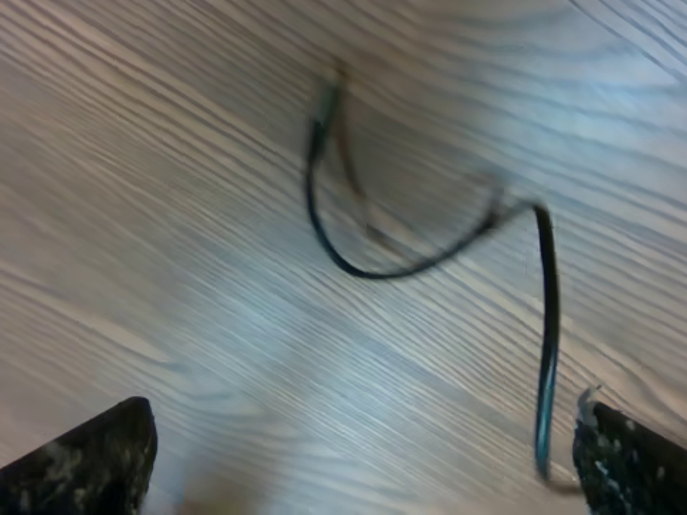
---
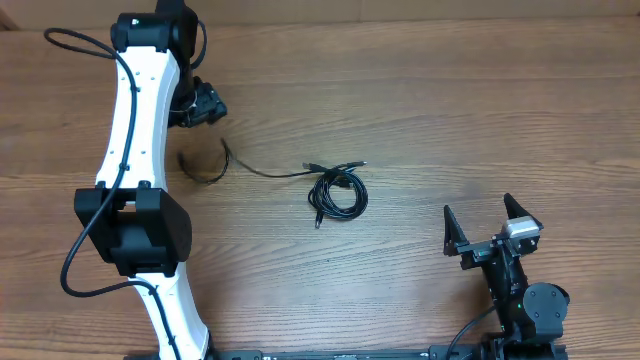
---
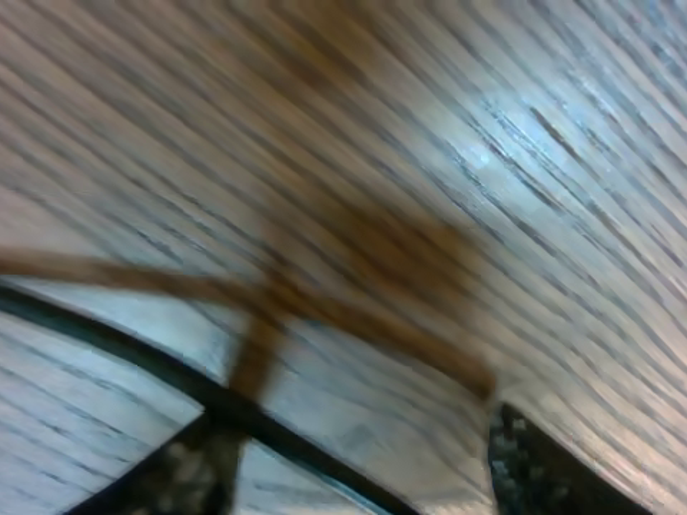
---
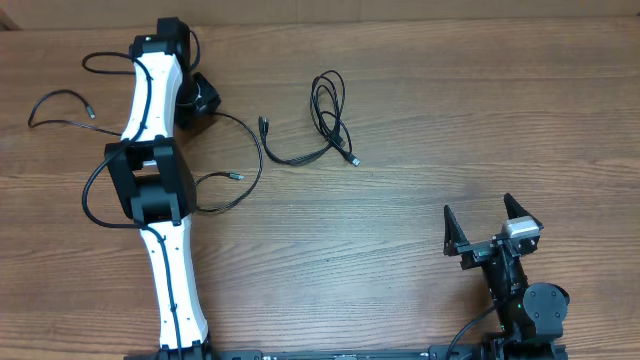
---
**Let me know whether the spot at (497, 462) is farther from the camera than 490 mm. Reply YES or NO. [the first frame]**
NO

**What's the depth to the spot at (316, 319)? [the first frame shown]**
275 mm

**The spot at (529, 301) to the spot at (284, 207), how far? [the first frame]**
141 mm

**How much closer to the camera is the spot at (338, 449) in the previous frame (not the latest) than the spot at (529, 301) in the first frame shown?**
145 mm

